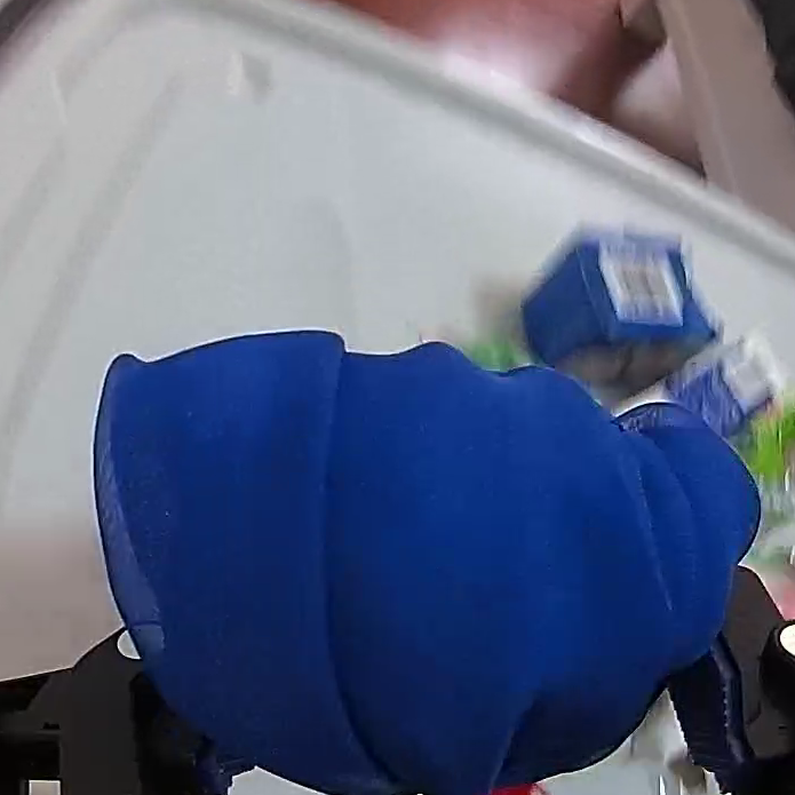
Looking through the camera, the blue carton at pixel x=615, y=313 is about 28.0cm away.
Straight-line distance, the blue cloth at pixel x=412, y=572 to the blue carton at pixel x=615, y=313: 22.8cm.
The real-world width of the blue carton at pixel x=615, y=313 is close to 7.8cm.
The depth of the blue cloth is 6.2cm.
